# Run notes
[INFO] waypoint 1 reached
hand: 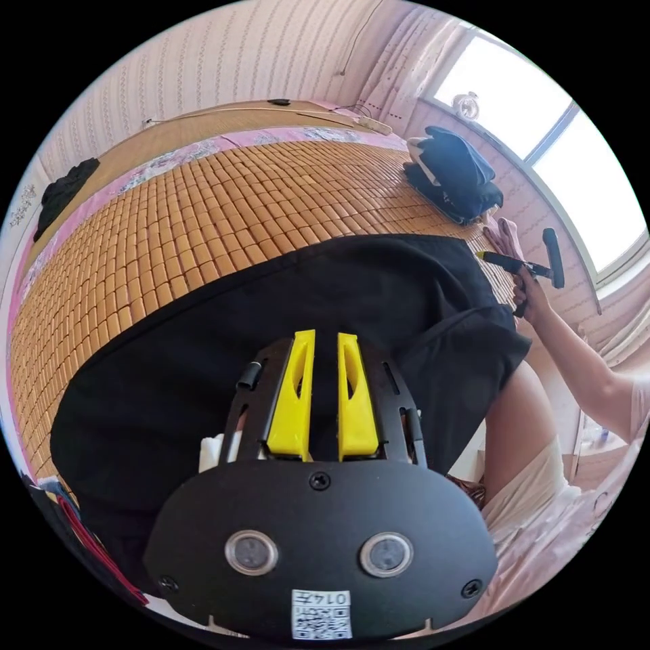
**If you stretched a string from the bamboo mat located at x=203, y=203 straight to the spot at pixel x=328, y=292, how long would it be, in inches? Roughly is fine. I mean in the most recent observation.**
Straight-line distance, the bamboo mat located at x=203, y=203 to the spot at pixel x=328, y=292: 14 inches.

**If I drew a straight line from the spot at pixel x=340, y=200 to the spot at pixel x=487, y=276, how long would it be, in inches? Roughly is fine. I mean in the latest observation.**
The straight-line distance between the spot at pixel x=340, y=200 and the spot at pixel x=487, y=276 is 21 inches.

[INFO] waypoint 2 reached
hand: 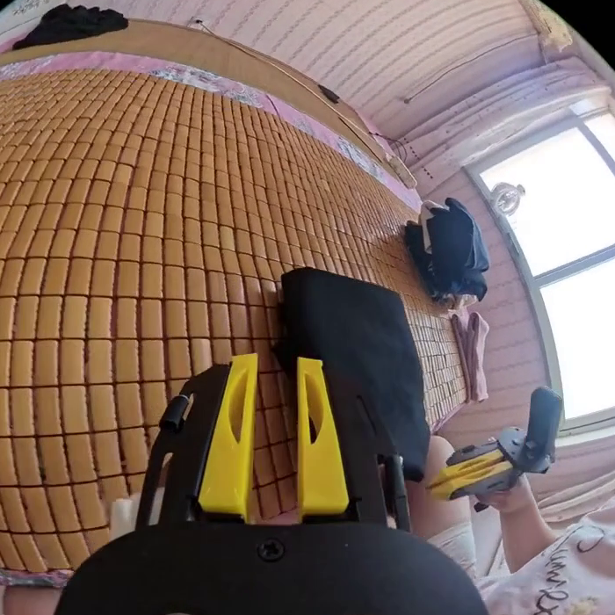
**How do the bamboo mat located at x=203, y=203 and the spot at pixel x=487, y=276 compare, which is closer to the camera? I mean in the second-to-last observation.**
Of the bamboo mat located at x=203, y=203 and the spot at pixel x=487, y=276, the lower depth value goes to the bamboo mat located at x=203, y=203.

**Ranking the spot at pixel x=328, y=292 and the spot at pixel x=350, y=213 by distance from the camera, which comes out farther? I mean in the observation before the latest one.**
Comparing the spot at pixel x=328, y=292 with the spot at pixel x=350, y=213, the object at greater depth is the spot at pixel x=350, y=213.

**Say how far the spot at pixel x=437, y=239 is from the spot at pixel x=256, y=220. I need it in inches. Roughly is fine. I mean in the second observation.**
The vector from the spot at pixel x=437, y=239 to the spot at pixel x=256, y=220 has a length of 27 inches.

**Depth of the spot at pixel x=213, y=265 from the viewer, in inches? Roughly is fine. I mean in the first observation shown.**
The spot at pixel x=213, y=265 appears at a camera distance of 11 inches.

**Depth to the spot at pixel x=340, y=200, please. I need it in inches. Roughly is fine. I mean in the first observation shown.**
Looking through the camera, the spot at pixel x=340, y=200 is about 16 inches away.

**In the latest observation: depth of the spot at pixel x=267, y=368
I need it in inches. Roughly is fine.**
The scene depth at the spot at pixel x=267, y=368 is 13 inches.

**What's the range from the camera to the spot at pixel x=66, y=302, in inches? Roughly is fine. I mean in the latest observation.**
The spot at pixel x=66, y=302 lies at roughly 7 inches from the camera.

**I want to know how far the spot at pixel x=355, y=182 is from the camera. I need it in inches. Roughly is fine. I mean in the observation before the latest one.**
The spot at pixel x=355, y=182 is at a depth of 18 inches.

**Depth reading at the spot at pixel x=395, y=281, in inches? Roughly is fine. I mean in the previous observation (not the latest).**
Along the camera's viewing axis, the spot at pixel x=395, y=281 is 14 inches out.

